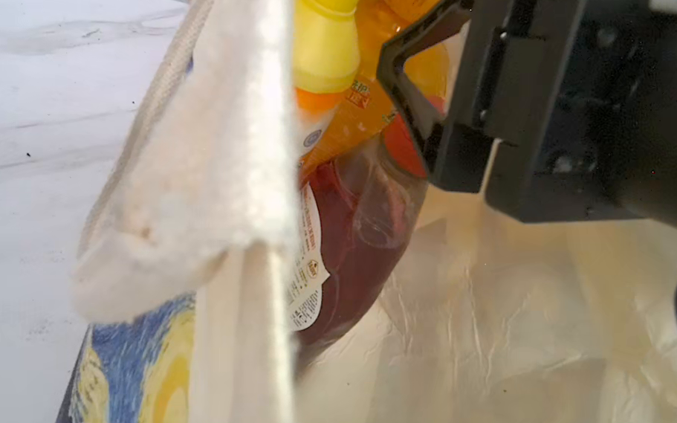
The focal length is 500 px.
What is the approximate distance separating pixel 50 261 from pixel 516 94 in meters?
0.297

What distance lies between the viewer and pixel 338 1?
0.669 ft

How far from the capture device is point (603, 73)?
0.452 ft

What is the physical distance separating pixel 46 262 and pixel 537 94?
303mm

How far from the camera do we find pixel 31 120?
362mm

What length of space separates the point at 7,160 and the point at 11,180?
1.8 centimetres

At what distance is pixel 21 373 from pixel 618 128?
30.4cm

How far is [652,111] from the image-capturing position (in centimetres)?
13.0

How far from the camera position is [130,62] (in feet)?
1.466

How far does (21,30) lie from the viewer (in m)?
0.407

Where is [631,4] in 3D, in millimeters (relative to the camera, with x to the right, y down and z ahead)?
(70, -47, 136)

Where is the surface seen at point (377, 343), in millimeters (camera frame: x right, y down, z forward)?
(24, 83, 338)

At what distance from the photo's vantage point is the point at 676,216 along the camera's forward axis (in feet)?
0.421

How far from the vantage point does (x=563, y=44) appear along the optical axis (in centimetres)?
13.4

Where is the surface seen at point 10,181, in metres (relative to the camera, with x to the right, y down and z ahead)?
(-0.232, -0.020, 0.327)

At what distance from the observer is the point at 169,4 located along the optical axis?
1.708 ft
